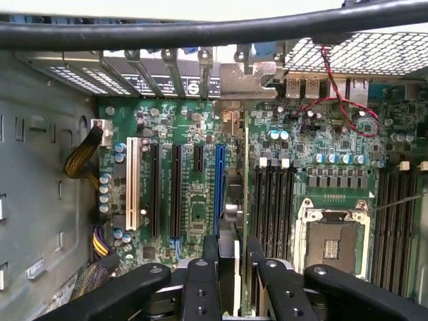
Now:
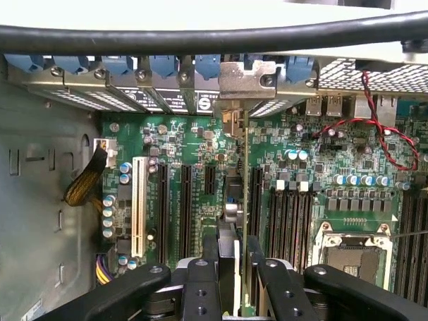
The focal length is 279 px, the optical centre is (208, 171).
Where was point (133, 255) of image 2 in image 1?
[127, 228]
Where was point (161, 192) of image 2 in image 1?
[154, 170]
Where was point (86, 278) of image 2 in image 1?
[84, 248]
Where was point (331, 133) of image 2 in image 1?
[309, 114]
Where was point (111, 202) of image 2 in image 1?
[107, 180]
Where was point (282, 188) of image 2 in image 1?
[265, 164]
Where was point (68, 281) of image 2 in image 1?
[67, 248]
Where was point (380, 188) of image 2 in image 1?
[357, 167]
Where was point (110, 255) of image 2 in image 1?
[106, 229]
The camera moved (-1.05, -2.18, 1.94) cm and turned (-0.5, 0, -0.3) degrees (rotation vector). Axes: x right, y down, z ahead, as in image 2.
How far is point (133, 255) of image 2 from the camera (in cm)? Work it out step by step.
Match in image 1: (127, 228)
Lens distortion: small
Corrected for the turn = (127, 228) rotated by (0.5, 0, 0.3) degrees = (127, 225)
Disparity in y = 225 - 255 = -30 px
Pixels from centre = 225 - 171 = 54 px
Depth = (focal length * move down - pixels from centre * move ahead) / disparity = (279 * (-2.18) - 54 * 1.94) / (-30) = (-608.22 - 104.76) / (-30) = -712.98 / (-30) = 23.8 cm
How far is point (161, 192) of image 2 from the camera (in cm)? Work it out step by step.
Match in image 1: (154, 170)
Lens distortion: small
Corrected for the turn = (154, 170) rotated by (0.5, 0, 0.3) degrees = (154, 167)
Disparity in y = 167 - 192 = -25 px
Pixels from centre = 167 - 171 = -4 px
Depth = (focal length * move down - pixels from centre * move ahead) / disparity = (279 * (-2.18) - (-4) * 1.94) / (-25) = (-608.22 - (-7.76)) / (-25) = -600.46 / (-25) = 24.0 cm
